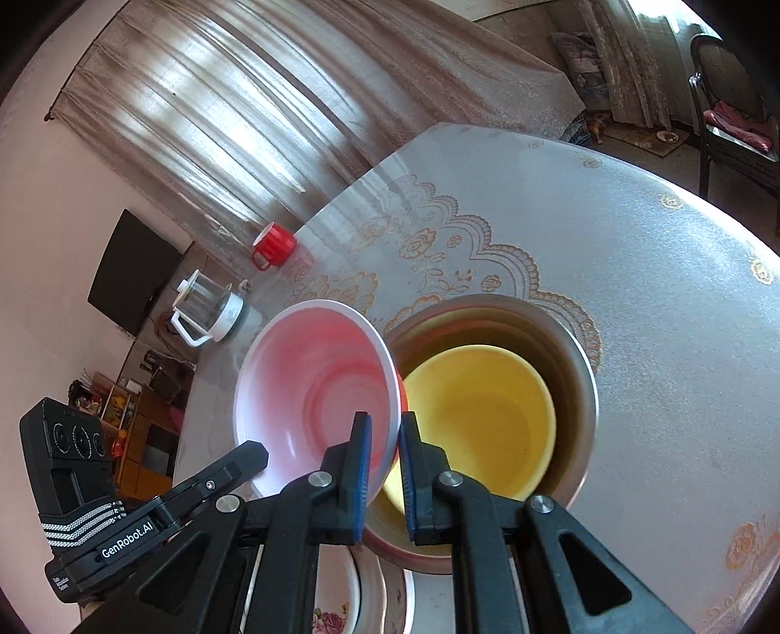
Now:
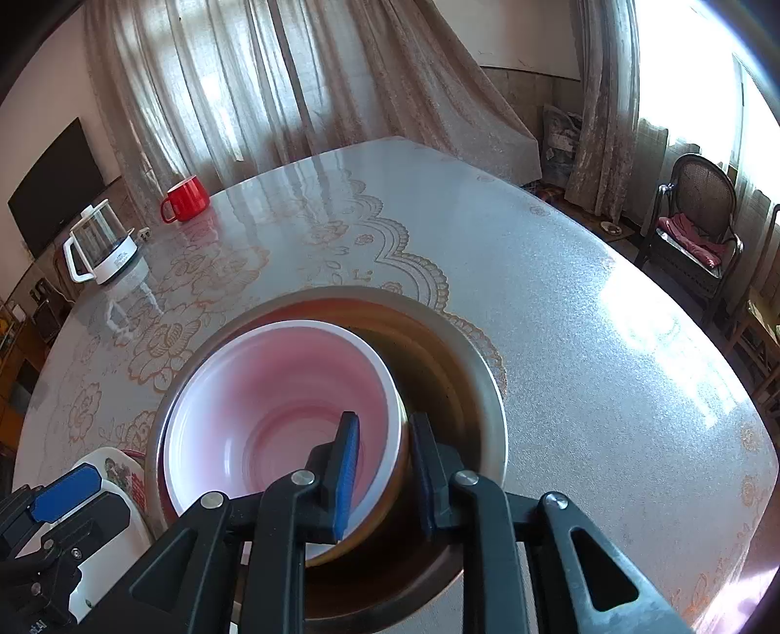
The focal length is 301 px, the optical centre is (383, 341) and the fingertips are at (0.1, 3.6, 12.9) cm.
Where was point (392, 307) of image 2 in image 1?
[495, 306]
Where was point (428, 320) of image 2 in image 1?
[524, 309]
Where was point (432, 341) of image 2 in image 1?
[531, 326]
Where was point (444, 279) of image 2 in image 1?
[531, 260]
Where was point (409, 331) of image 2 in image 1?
[513, 322]
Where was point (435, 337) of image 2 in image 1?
[532, 323]
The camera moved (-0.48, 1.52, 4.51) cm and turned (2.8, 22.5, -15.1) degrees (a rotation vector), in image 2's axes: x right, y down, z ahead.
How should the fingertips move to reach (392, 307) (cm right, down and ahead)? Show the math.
In image 1: (495, 306)
Lens distortion: small
With the camera's turn undone = (495, 306) rotated by (-2.8, -22.5, 15.1) degrees = (376, 336)
Parallax in y = 336 − 307 = 29 px
Pixels from centre = 336 − 341 = -5 px
Depth = (focal length × move down − pixels from centre × move ahead) ÷ parallax = (301 × 1.52 − (-5) × 4.51) ÷ 29 = (457.52 − (-22.55)) ÷ 29 = 480.07 ÷ 29 = 16.6 cm
Right of the camera = (x − centre x) × depth ÷ focal length = (392 − 383) × 16.6 ÷ 301 = 0.5 cm
Down from the camera = (y − centre y) × depth ÷ focal length = (307 − 341) × 16.6 ÷ 301 = -1.9 cm
Offset = (right, down, depth) − fingertips = (0.5, -1.9, 16.6) − (0.1, 3.6, 12.9) = (0.4, -5.5, 3.7) cm
Between the fingers? no
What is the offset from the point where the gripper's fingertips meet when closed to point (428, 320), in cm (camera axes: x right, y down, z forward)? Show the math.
In image 1: (524, 309)
Lens distortion: too large to triangulate
Depth ≈ 14.9 cm
Right of the camera = (x − centre x) × depth ÷ focal length = (428 − 383) × 14.9 ÷ 301 = 2.2 cm
Down from the camera = (y − centre y) × depth ÷ focal length = (320 − 341) × 14.9 ÷ 301 = -1.0 cm
Offset = (right, down, depth) − fingertips = (2.2, -1.0, 14.9) − (0.1, 3.6, 12.9) = (2.1, -4.6, 2.0) cm
Between the fingers? no
